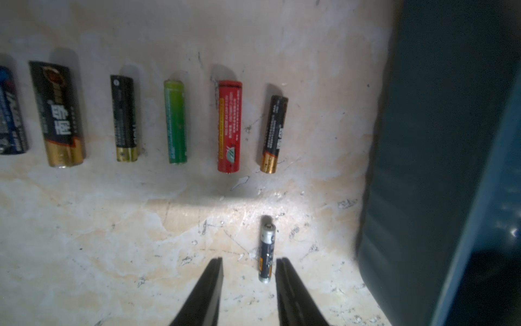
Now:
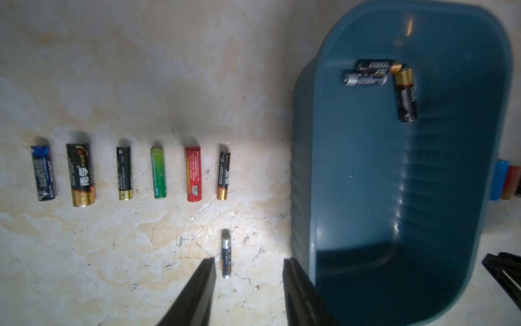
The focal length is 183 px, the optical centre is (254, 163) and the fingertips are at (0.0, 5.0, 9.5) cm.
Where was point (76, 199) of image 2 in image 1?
[53, 155]
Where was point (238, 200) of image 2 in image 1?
[289, 175]
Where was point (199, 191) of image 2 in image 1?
[236, 156]
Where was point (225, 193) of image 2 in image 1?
[274, 163]
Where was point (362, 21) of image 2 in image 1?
out of view
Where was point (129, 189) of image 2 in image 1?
[132, 146]
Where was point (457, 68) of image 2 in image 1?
out of view
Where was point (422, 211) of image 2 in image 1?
out of view
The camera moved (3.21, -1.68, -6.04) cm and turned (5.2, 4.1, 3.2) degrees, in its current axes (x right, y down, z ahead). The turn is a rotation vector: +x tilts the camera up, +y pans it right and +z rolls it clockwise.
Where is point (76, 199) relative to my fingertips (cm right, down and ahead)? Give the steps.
In image 1: (53, 155)
Lens distortion: small
With the camera's turn undone = (53, 155) rotated by (-5.2, -4.1, -3.2) degrees = (21, 184)
Disparity in x = 21 − 76 = -55 px
Pixels from centre = 21 − 254 = -233 px
Depth = (focal length × move right − pixels from centre × move ahead) / disparity = (183 × 3.21 − (-233) × (-6.04)) / (-55) = (587.43 − 1407.32) / (-55) = -819.89 / (-55) = 14.9 cm
Right of the camera ≈ -14.5 cm
Down from the camera ≈ 2.8 cm
From the fingertips = (right, down, depth) − fingertips = (-14.5, 2.8, 14.9) − (0.0, 5.0, 9.5) = (-14.5, -2.2, 5.4) cm
Would closing now pinch that exact spot? no
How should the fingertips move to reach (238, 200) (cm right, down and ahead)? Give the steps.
In image 1: (289, 175)
Lens distortion: small
With the camera's turn undone = (289, 175) rotated by (-5.2, -4.1, -3.2) degrees = (277, 190)
Disparity in x = 277 − 238 = 39 px
Pixels from centre = 277 − 254 = 23 px
Depth = (focal length × move right − pixels from centre × move ahead) / disparity = (183 × 3.21 − 23 × (-6.04)) / 39 = (587.43 − (-138.92)) / 39 = 726.35 / 39 = 18.6 cm
Right of the camera ≈ -1.6 cm
Down from the camera ≈ 3.5 cm
From the fingertips = (right, down, depth) − fingertips = (-1.6, 3.5, 18.6) − (0.0, 5.0, 9.5) = (-1.6, -1.5, 9.1) cm
Would closing now pinch that exact spot? no
